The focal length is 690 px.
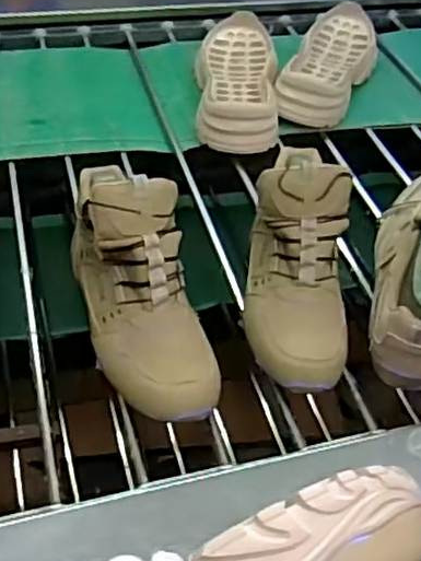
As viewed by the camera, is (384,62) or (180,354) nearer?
(180,354)

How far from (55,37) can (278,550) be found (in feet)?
2.952

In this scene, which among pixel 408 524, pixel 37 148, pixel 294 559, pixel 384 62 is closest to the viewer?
pixel 294 559

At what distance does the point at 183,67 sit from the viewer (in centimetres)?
102.8

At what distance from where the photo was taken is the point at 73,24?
1089mm

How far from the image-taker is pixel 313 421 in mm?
976

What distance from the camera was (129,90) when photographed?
0.977 metres

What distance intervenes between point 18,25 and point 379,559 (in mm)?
967

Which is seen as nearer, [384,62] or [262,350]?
[262,350]

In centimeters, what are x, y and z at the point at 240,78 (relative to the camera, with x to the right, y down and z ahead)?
(4.1, -28.4, 95.7)

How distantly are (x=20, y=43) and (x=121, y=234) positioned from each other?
0.603 metres

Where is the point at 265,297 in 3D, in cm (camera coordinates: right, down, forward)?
(5.1, 1.6, 64.7)

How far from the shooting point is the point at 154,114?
3.068 ft

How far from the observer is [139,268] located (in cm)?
59.3

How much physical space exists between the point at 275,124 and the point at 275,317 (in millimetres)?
353

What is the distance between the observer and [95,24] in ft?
3.598

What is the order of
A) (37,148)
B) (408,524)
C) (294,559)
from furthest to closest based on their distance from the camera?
(37,148)
(408,524)
(294,559)

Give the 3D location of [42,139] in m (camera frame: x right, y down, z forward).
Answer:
(-0.211, -0.177, 0.853)

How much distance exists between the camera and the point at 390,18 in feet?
3.966

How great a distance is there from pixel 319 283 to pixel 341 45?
1.910 feet

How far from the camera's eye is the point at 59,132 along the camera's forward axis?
870 mm

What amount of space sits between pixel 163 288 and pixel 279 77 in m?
0.472
